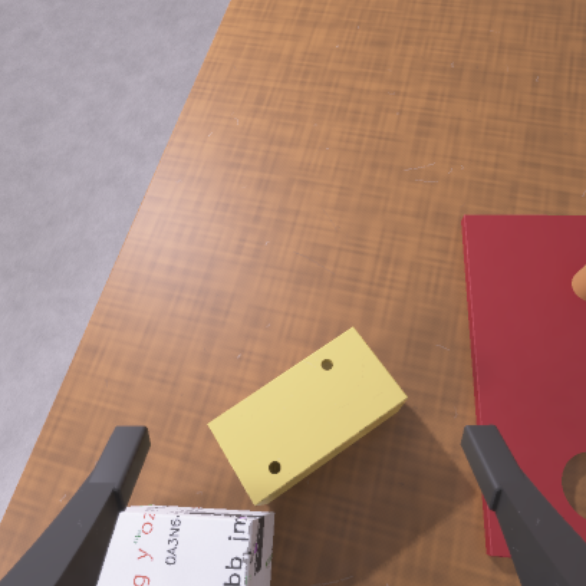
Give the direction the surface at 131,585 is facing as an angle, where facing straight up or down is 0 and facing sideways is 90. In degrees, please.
0°
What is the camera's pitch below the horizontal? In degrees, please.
66°
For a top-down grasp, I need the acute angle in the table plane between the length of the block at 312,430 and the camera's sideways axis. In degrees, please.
33°
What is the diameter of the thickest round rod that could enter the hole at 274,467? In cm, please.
0.6 centimeters
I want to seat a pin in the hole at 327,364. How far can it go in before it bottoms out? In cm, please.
0.6 centimeters
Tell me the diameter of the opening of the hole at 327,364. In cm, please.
0.6 centimeters
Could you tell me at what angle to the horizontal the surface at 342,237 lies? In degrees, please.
0°
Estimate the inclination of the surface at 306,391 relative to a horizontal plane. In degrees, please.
0°
